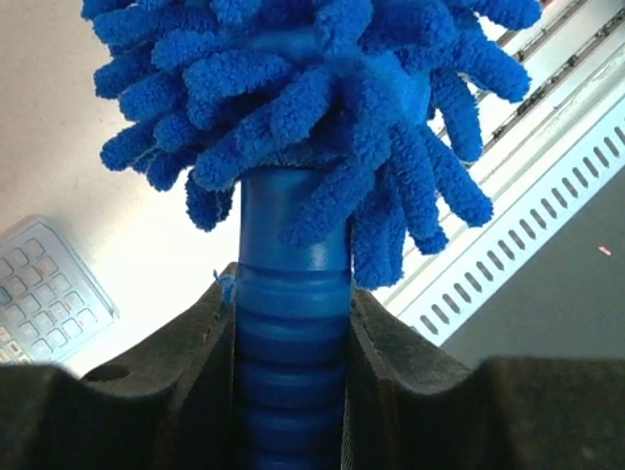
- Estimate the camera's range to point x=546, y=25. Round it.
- 36 centimeters
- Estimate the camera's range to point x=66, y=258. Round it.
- 30 centimeters
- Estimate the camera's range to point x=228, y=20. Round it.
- 9 centimeters
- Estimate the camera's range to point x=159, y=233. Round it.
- 33 centimeters
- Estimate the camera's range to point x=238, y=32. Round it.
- 9 centimeters
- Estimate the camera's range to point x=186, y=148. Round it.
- 11 centimeters
